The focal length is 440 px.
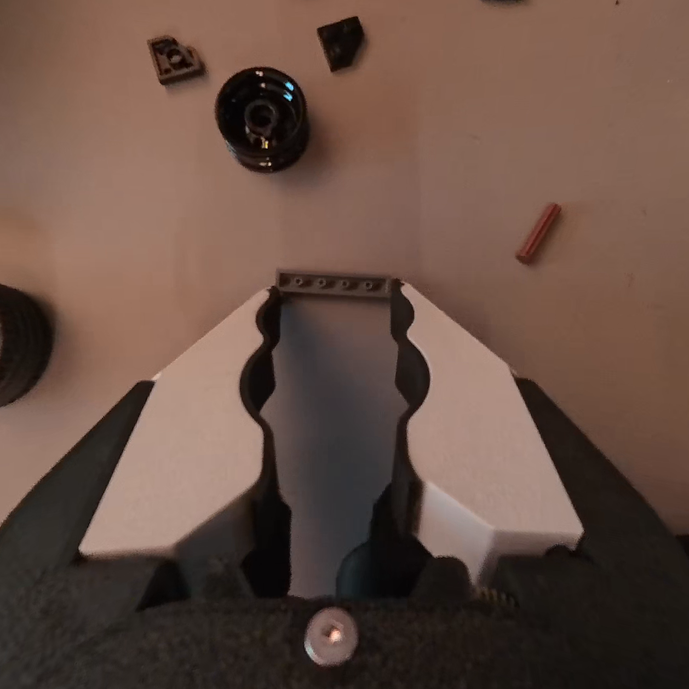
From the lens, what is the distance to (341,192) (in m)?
0.158

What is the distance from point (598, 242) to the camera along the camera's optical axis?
159 millimetres

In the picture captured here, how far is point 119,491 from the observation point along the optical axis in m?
0.070

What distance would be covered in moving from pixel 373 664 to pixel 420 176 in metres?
0.149

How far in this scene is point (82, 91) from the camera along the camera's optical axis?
0.158 meters

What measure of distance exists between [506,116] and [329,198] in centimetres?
7.2

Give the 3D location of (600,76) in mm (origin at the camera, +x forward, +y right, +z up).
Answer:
(162, 96, 101)

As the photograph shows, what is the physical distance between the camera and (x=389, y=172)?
0.522ft

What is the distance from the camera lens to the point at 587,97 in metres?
0.162

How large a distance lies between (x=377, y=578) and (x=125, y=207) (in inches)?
6.02

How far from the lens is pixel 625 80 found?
0.162m

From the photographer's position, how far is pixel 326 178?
0.520 feet

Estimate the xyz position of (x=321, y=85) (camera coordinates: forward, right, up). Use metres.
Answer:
(0.160, -0.009, 0.096)

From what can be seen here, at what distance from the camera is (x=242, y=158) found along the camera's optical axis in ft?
0.487

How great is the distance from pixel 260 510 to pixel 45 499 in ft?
0.109

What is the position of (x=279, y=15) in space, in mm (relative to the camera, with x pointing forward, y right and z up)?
(161, -25, 124)

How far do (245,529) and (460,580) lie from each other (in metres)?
0.033
